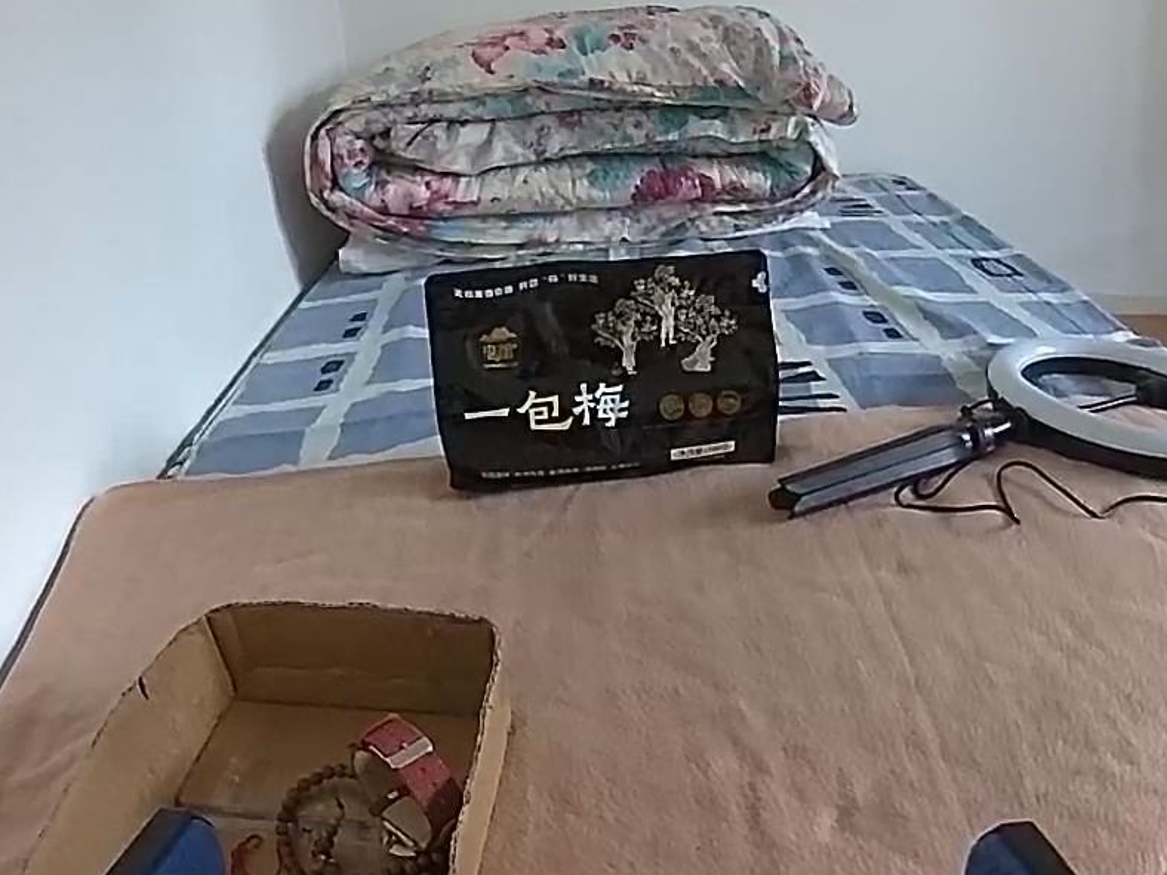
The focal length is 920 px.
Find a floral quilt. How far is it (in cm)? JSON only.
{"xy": [627, 122], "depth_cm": 111.9}
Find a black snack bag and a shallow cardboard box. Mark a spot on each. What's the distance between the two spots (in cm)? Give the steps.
Black snack bag: pixel (569, 369), depth ≈ 61.2 cm
Shallow cardboard box: pixel (256, 696), depth ≈ 46.9 cm
Offset across the image ≈ 26.3 cm
Depth offset = 61.2 - 46.9 = 14.3 cm
Straight-line distance = √(offset across the image² + depth offset²) = √(26.3² + 14.3²) = 29.9 cm
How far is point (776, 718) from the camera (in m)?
0.440
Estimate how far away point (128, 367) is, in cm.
72.7
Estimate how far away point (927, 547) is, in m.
0.551
